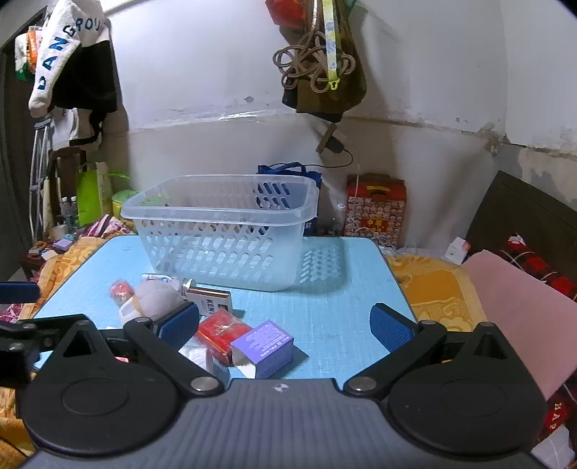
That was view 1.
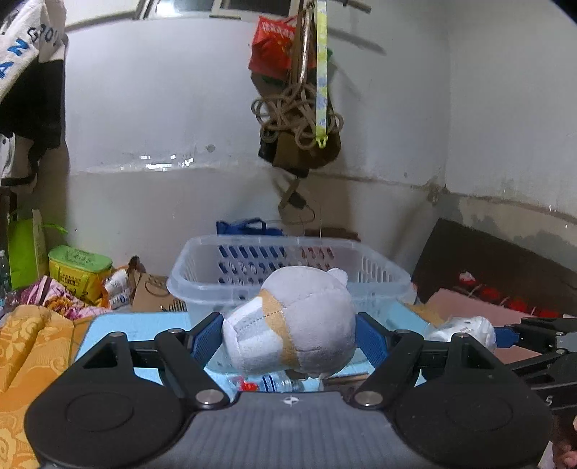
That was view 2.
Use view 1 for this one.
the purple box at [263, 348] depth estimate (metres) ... 0.238
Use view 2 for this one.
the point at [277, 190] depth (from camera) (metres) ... 1.047
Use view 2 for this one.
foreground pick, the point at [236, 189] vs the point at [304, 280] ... point at [304, 280]
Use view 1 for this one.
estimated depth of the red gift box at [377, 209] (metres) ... 1.080
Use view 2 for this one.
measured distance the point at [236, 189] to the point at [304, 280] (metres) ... 0.923
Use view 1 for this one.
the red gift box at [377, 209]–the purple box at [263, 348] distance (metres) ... 0.964
